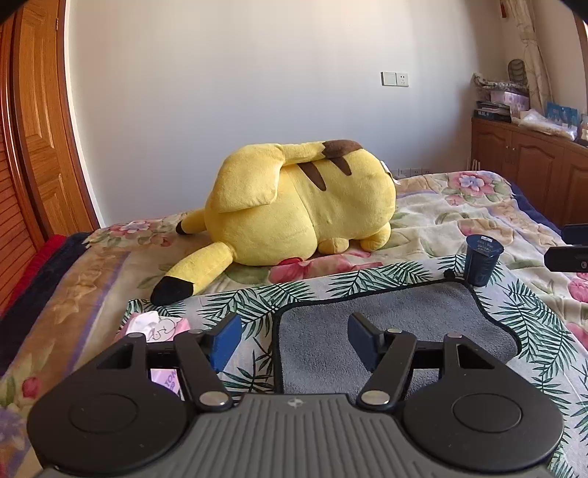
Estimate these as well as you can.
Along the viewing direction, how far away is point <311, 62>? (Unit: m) It's 1.150 metres away.
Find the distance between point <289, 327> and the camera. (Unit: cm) 33.2 centimetres, roughly.
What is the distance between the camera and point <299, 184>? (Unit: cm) Around 48.5 centimetres.
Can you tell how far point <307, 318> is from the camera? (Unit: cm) About 34.3 centimetres from the camera.
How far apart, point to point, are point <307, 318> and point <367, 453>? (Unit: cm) 30.5 centimetres
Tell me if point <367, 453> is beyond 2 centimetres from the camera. yes
